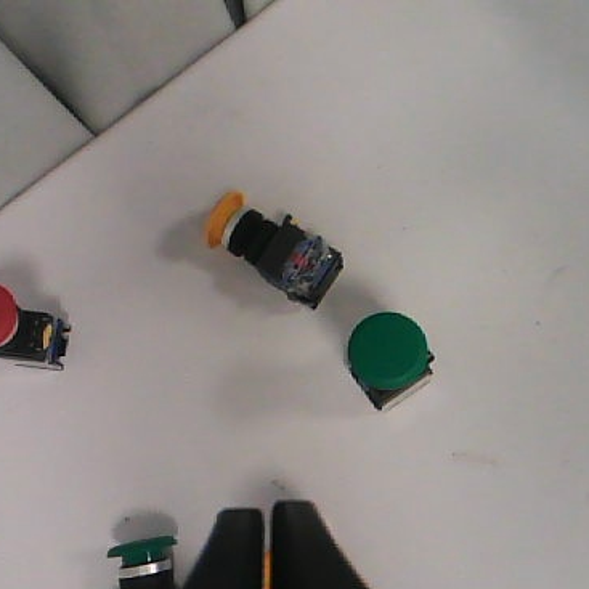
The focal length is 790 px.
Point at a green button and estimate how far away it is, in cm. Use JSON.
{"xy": [389, 353], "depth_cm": 37.8}
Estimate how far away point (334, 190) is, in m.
0.48
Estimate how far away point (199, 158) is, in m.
0.51
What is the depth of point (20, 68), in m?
0.43
